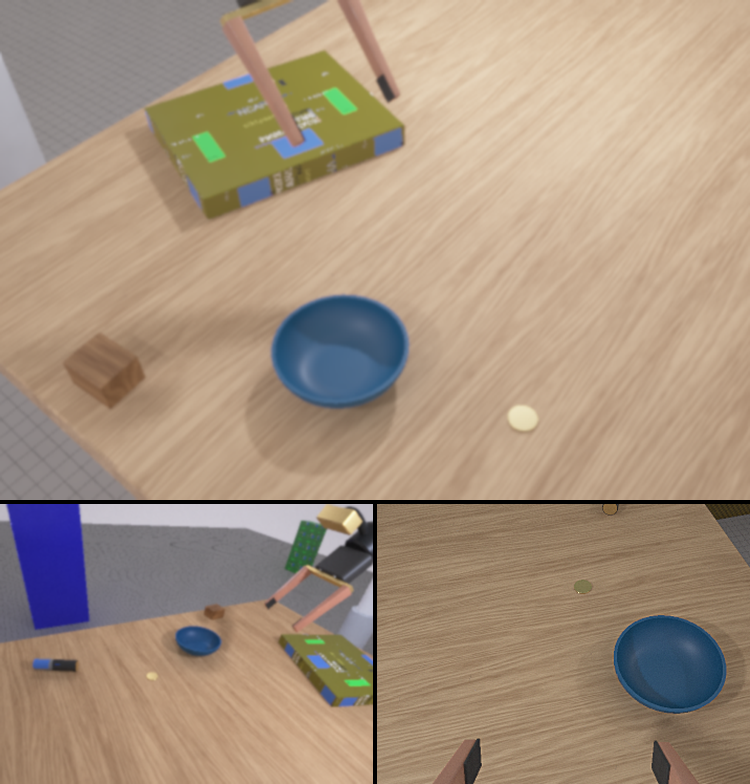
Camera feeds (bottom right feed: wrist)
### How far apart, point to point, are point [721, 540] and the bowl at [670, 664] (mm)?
204 mm

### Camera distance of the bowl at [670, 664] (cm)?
31.4 cm

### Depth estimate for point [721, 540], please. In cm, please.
41.4 cm

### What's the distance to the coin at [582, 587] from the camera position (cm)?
37.3 cm

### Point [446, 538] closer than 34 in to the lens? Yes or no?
yes

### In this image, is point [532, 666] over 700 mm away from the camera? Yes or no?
no

